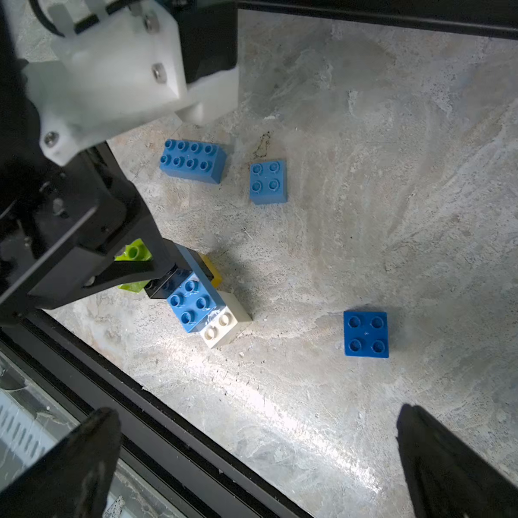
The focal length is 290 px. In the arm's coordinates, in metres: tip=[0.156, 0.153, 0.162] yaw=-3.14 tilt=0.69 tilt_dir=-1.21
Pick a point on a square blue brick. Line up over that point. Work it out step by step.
Square blue brick: pixel (365, 340)
Spot straight below the gripper: (307, 354)
Offset right in the image ≈ 0.046 m
Offset up in the image ≈ 0.014 m
Image right, in the arm's axes = (cos(yaw), sin(yaw)) = (cos(-3.14), sin(-3.14)) = (-1.000, -0.002)
Image up, in the arm's axes = (-sin(yaw), cos(yaw)) = (0.002, -1.000)
Move = offset right × image right + offset up × image up = 0.046 × (-1.000, -0.002) + 0.014 × (0.002, -1.000) = (-0.046, -0.014) m
New position = tip + move = (0.156, 0.153) + (-0.046, -0.014) = (0.110, 0.139) m
Distance to move = √((-0.046)² + (-0.014)²) = 0.048 m
Lined up before the move (within 0.02 m)? 0.048 ≥ 0.02, so no
